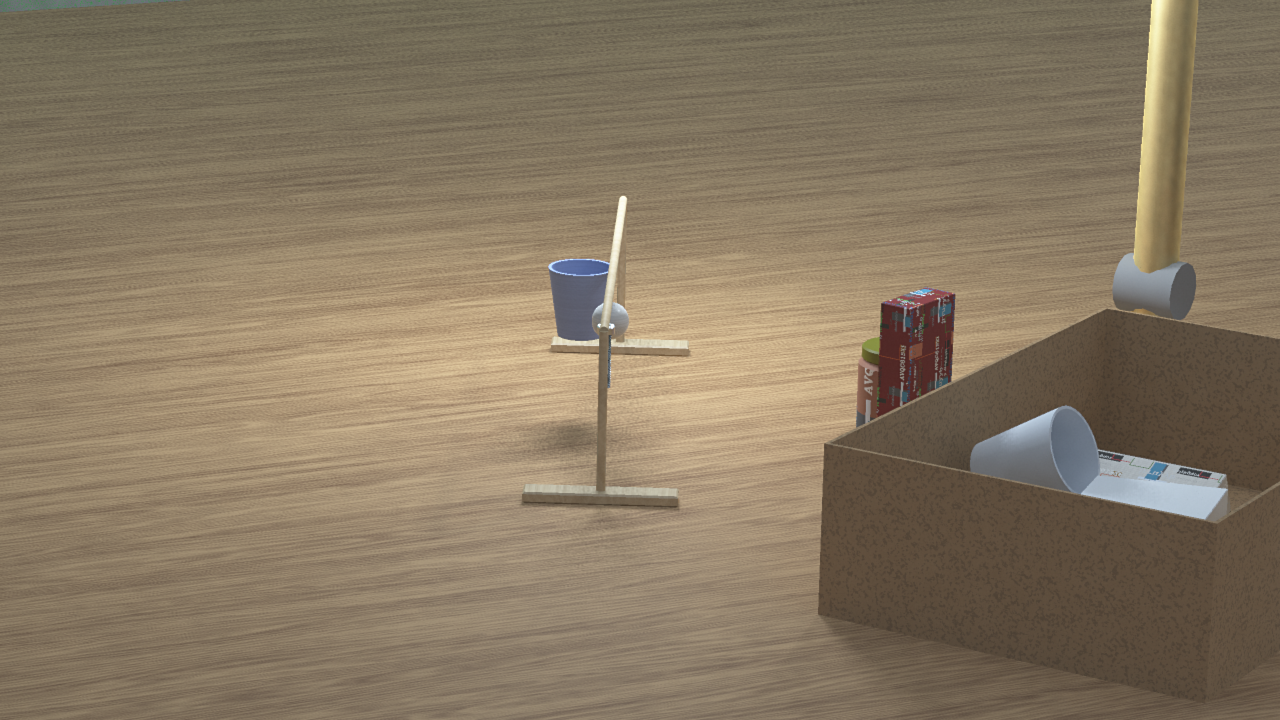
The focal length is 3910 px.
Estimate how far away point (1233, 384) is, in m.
4.079
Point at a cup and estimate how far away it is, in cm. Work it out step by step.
Pixel: (577, 296)
Endpoints: (553, 300), (603, 300)
Span in pixels = 603 - 553 = 50 px
Actual span ≈ 5.4 cm
Depth = focal length × actual span / span in pixels = 3910 × 5.4 / 50 = 422.3 cm
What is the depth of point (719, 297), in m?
4.797
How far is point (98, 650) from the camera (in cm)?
356.8
